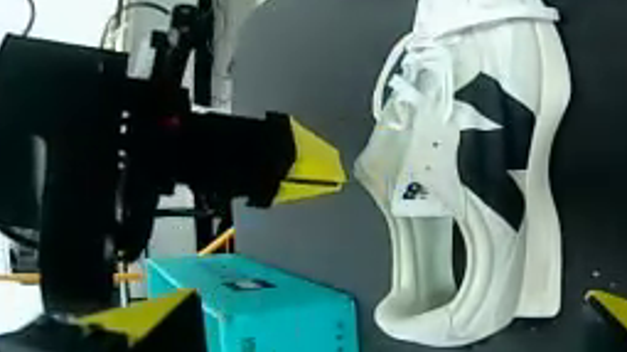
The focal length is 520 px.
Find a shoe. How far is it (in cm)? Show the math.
Location: (475, 82)
Edges: (371, 139), (550, 147)
Apparent size = sqrt((550 - 371)**2 + (147 - 139)**2) = 179 px
True size ~ 12.1 cm
Distance = focal length * true size / apparent size = 520 * 12.1 / 179 = 35.2 cm
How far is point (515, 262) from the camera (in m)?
0.314
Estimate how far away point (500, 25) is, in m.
0.336
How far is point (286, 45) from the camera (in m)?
0.712
